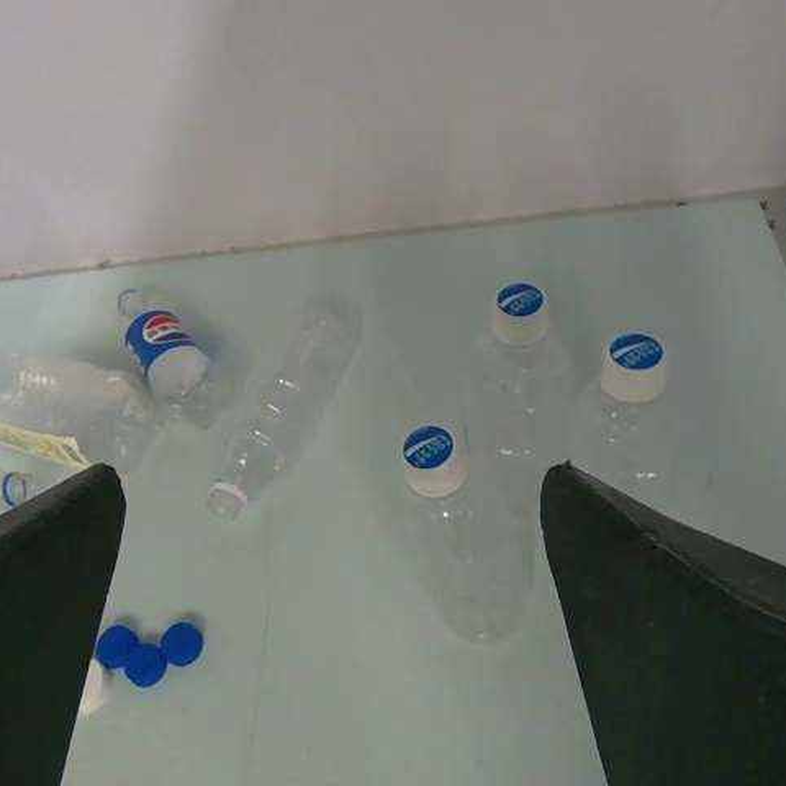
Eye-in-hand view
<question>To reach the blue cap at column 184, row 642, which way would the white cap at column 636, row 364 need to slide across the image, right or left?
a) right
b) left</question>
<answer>b</answer>
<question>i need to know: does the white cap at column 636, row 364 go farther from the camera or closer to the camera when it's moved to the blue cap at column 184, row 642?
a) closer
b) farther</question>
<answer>b</answer>
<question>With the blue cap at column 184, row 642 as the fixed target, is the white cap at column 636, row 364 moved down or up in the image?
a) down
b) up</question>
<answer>a</answer>
